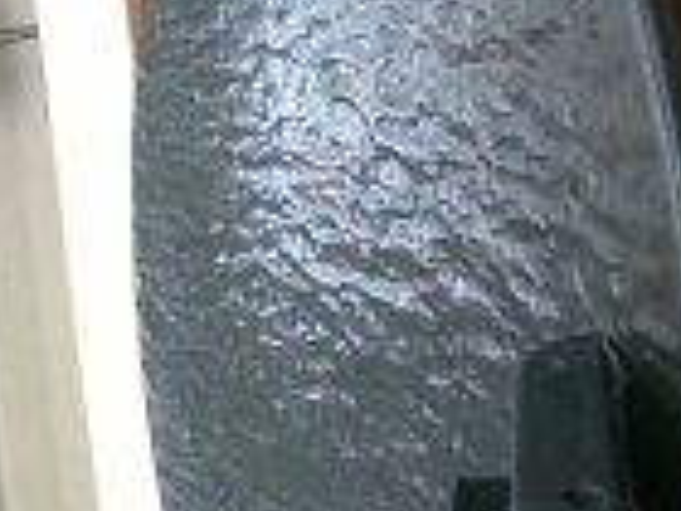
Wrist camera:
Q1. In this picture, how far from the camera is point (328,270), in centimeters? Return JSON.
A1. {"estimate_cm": 18.7}

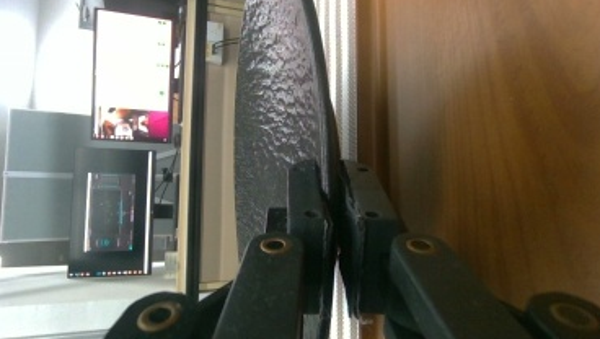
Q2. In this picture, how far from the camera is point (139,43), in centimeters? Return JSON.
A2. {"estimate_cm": 168.0}

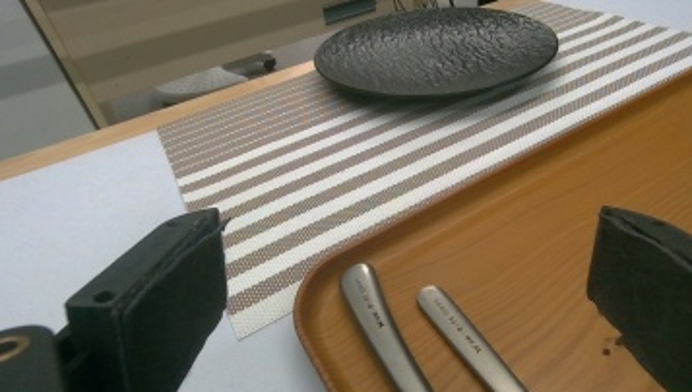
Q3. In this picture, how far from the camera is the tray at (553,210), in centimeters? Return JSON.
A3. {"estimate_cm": 21.1}

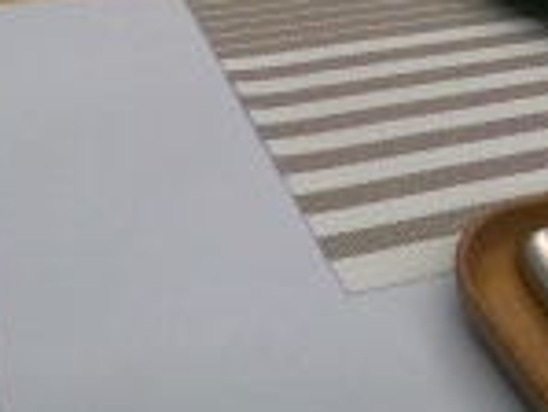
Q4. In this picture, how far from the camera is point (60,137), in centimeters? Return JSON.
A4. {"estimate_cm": 28.6}

